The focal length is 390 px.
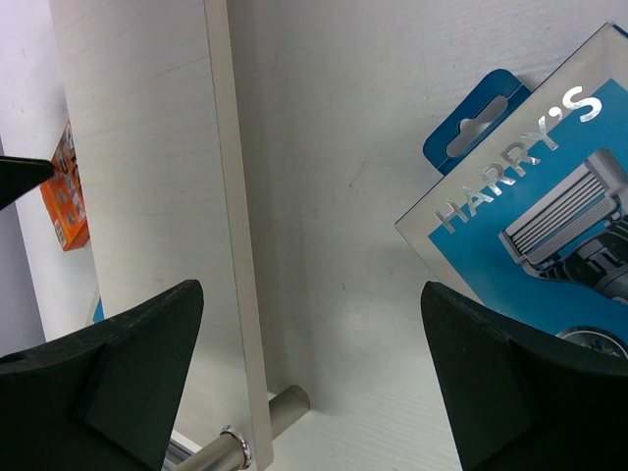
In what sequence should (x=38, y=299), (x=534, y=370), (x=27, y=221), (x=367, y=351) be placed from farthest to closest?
(x=38, y=299)
(x=27, y=221)
(x=367, y=351)
(x=534, y=370)

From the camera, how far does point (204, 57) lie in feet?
0.691

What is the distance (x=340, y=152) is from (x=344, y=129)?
0.58 inches

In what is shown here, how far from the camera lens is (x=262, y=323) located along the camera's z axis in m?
0.322

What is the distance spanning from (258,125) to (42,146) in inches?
17.64

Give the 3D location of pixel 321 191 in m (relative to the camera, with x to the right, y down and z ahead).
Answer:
(0.006, -0.028, 0.258)

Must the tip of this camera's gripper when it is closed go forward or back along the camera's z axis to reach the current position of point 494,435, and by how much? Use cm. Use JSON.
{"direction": "back", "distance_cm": 6.1}

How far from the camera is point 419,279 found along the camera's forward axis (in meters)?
0.226

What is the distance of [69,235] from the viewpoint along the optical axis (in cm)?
48.7

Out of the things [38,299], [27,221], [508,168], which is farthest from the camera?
[38,299]

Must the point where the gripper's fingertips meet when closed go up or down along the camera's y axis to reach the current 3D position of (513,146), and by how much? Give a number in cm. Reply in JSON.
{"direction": "up", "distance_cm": 5.4}

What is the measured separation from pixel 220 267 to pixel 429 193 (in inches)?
5.15

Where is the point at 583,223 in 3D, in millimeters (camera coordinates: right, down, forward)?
(102, -4, 144)

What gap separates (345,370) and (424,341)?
69 millimetres

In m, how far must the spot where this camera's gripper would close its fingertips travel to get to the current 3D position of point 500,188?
0.091

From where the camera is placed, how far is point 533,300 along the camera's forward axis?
160 millimetres

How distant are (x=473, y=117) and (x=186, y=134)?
16.0 centimetres

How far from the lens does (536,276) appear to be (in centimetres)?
15.7

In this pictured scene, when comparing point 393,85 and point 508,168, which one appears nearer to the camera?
point 508,168

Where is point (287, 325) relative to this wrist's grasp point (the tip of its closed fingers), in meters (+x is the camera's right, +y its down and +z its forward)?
(-0.017, 0.053, 0.154)

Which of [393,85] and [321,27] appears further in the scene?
[321,27]

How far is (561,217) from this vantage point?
0.485 ft

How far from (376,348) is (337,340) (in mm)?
32

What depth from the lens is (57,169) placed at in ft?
1.534

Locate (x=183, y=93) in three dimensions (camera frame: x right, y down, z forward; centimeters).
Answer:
(-7.6, -8.3, 22.7)

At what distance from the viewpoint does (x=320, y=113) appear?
0.811ft
